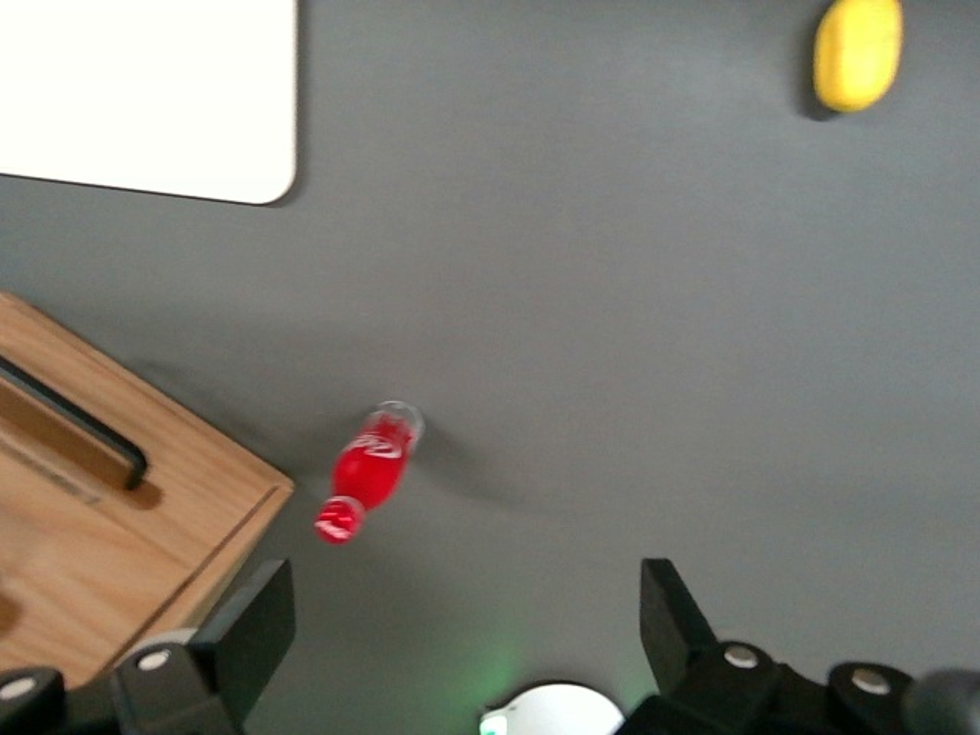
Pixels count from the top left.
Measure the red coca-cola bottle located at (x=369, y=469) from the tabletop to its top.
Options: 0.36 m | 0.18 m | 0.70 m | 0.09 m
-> 0.18 m
